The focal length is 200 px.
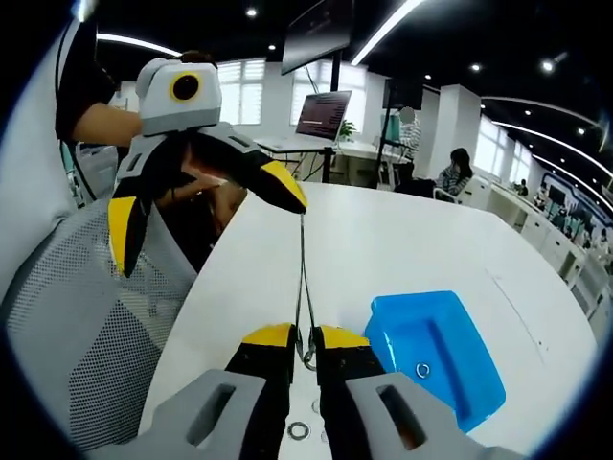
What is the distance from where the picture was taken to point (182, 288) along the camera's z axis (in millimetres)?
248

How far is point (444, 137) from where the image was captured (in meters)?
3.075

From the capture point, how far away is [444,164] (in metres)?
3.206

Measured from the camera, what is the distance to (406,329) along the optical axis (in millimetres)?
210

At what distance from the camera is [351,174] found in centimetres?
284.8

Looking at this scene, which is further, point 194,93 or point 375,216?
point 375,216

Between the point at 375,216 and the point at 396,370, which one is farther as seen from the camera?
the point at 375,216

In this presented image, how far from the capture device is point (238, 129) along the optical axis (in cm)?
395.7

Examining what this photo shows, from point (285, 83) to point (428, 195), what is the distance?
3660 millimetres

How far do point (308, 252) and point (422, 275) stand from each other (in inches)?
8.08

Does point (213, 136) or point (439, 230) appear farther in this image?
point (439, 230)

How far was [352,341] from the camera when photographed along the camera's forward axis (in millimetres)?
87

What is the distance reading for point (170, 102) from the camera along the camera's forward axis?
0.112 meters

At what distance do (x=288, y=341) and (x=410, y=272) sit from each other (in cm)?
29.4

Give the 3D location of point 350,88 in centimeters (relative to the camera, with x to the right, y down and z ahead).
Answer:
(88.0, -305.5, 342.0)

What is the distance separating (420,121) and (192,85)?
4944 millimetres

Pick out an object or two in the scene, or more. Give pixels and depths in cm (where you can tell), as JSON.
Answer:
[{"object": "container", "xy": [450, 370], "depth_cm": 15.0}, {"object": "tweezers", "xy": [304, 279]}, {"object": "mesh chair", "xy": [85, 316]}]

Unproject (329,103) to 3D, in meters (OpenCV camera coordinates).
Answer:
(0.089, -0.560, 0.739)
